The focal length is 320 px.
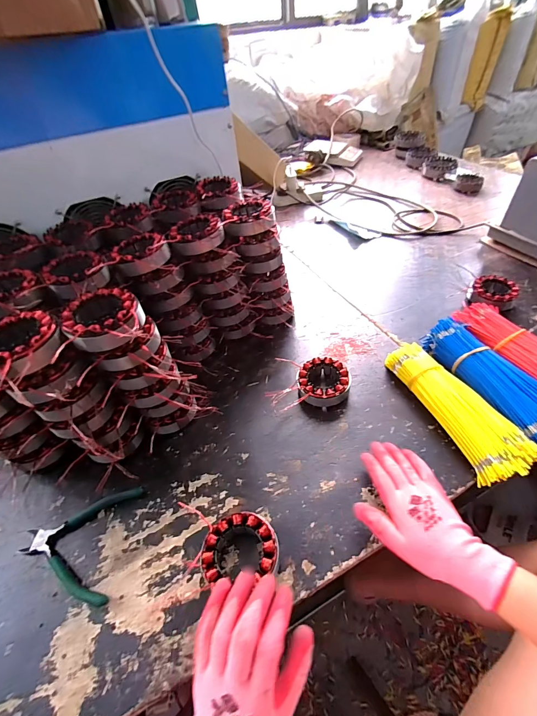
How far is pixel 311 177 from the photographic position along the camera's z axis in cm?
121.7

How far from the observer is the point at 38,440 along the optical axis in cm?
47.6

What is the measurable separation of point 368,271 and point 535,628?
2.294 ft

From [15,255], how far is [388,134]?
4.891 ft

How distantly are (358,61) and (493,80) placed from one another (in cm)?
81.5

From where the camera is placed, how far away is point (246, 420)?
1.717 ft

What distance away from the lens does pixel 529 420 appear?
427mm

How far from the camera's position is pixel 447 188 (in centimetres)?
107.2

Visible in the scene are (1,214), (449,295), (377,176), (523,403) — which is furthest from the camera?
(377,176)

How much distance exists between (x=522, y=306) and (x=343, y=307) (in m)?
0.358

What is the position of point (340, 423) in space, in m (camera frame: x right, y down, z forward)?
(0.115, 0.105, 0.502)

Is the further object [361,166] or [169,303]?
[361,166]

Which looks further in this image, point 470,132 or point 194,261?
point 470,132

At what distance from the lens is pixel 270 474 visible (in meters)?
0.455

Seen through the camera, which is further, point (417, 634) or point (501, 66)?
point (501, 66)

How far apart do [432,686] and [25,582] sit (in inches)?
32.40

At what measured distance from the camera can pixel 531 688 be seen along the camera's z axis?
1.091ft

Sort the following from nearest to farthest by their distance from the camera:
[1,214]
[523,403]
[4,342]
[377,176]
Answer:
1. [4,342]
2. [523,403]
3. [1,214]
4. [377,176]

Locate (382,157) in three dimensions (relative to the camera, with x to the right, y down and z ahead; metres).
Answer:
(0.459, -0.799, 1.304)

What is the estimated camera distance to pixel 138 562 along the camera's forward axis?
39.1cm

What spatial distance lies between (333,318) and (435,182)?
822 millimetres

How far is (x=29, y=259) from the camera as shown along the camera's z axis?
1.716 ft

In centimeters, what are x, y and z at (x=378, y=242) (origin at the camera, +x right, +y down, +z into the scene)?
(30.1, -31.3, 87.7)
